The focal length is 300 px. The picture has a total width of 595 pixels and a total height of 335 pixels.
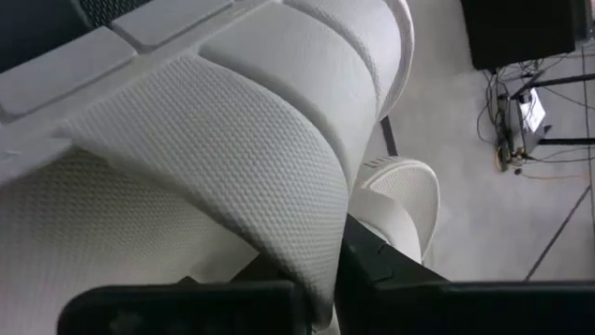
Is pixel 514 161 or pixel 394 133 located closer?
pixel 394 133

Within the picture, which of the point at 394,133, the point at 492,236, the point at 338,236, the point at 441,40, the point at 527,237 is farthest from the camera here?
the point at 527,237

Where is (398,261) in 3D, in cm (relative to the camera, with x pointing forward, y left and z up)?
(6.7, -2.2, -2.0)

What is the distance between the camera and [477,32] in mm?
2091

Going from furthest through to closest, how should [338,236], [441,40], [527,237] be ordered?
[527,237]
[441,40]
[338,236]

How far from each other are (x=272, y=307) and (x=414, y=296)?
21 millimetres

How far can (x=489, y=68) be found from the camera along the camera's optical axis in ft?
7.028

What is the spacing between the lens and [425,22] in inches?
75.04

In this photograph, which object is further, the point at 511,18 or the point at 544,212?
the point at 544,212

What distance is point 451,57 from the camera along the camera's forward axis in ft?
6.817

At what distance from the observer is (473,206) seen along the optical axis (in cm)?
230.7

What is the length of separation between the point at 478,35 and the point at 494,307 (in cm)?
257.1

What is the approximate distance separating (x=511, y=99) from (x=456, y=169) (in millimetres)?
834

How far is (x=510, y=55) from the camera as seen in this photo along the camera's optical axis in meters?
2.009

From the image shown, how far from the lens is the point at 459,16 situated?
2.111 m

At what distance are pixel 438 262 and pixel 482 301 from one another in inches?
91.27

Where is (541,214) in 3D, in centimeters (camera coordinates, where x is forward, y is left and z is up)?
(298.0, -239.8, -46.2)

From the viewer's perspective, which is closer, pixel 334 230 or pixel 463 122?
pixel 334 230

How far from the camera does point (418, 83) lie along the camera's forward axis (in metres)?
1.899

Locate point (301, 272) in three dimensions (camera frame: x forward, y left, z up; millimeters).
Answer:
(63, -1, -22)

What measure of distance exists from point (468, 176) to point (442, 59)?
878 millimetres

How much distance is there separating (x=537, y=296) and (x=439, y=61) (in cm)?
228.9

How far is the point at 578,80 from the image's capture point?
93.75 inches
